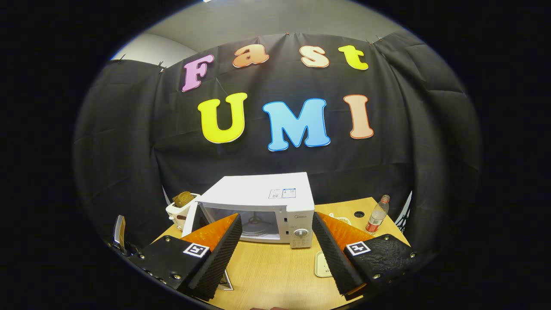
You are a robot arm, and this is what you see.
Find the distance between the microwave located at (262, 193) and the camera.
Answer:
44.9 centimetres
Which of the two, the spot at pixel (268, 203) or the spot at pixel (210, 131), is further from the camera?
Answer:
The spot at pixel (210, 131)
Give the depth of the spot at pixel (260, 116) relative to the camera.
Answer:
71.2 centimetres
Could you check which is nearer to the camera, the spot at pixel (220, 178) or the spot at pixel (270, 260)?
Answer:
The spot at pixel (270, 260)
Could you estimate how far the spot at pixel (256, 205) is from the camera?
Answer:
38.1 centimetres
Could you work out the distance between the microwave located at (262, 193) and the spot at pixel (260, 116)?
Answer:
47.0 centimetres
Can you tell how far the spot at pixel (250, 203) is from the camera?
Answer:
39.4 centimetres
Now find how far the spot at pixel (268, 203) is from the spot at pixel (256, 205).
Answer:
3.8 centimetres
